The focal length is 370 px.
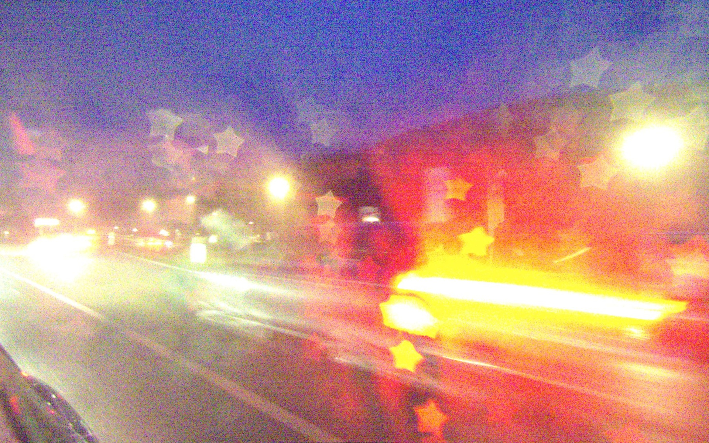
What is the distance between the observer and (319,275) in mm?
10277

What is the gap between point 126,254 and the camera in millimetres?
22080

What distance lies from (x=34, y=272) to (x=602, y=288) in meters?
17.4

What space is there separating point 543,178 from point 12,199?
102667 millimetres

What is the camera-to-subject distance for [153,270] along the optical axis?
13.9 meters

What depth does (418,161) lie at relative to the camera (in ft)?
137

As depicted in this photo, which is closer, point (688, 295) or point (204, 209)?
point (688, 295)

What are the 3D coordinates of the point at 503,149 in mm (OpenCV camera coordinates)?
(31130, -13847, 74443)

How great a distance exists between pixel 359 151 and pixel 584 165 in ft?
141

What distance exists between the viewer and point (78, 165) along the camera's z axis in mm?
3364

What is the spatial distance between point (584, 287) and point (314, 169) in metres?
46.6

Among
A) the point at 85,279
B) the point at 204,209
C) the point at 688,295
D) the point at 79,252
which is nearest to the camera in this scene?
the point at 688,295

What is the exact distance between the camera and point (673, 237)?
153 feet

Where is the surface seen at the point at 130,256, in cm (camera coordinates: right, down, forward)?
(-1240, 198, 2088)

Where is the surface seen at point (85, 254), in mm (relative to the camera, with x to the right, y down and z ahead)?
(-11700, 1491, 16345)

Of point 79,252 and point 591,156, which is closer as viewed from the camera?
point 79,252

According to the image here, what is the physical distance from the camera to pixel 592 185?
7305 cm

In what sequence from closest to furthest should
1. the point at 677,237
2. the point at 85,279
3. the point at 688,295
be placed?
1. the point at 688,295
2. the point at 85,279
3. the point at 677,237

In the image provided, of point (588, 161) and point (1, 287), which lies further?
point (588, 161)

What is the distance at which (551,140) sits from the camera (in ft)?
246

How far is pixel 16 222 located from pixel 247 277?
82.0 meters

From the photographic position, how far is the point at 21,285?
10.4 meters

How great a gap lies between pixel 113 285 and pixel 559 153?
77590 mm
